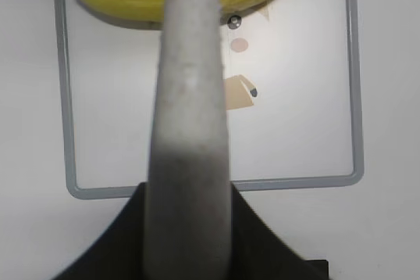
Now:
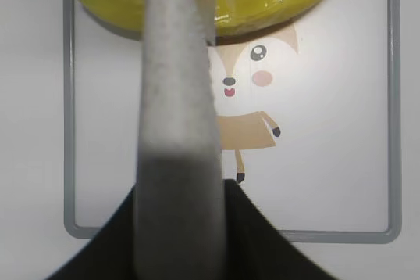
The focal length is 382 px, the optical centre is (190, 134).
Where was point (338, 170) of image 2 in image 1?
[308, 125]
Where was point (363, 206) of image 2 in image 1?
[330, 155]
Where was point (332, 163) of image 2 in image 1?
[302, 119]
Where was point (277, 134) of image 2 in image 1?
[254, 95]
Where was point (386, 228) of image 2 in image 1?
[351, 172]
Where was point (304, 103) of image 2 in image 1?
[276, 67]
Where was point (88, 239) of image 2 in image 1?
[87, 199]
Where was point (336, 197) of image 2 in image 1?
[306, 148]
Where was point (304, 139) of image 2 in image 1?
[277, 98]
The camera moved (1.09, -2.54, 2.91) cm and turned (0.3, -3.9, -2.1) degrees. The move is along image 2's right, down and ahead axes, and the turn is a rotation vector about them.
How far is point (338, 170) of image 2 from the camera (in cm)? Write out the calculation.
Match in image 1: (308, 125)
Lens distortion: small
Corrected for the turn = (308, 125) rotated by (-0.3, 3.9, 2.1) degrees = (337, 132)
Disparity in y = 132 - 170 = -38 px
Pixels from centre = 132 - 134 = -2 px
Depth = (focal length * move down - pixels from centre * move ahead) / disparity = (382 * (-2.54) - (-2) * 2.91) / (-38) = (-970.28 - (-5.82)) / (-38) = -964.46 / (-38) = 25.4 cm
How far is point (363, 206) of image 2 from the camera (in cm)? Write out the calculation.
Match in image 1: (330, 155)
Lens distortion: small
Corrected for the turn = (330, 155) rotated by (-0.3, 3.9, 2.1) degrees = (359, 163)
Disparity in y = 163 - 206 = -43 px
Pixels from centre = 163 - 134 = 29 px
Depth = (focal length * move down - pixels from centre * move ahead) / disparity = (382 * (-2.54) - 29 * 2.91) / (-43) = (-970.28 - 84.39) / (-43) = -1054.67 / (-43) = 24.5 cm
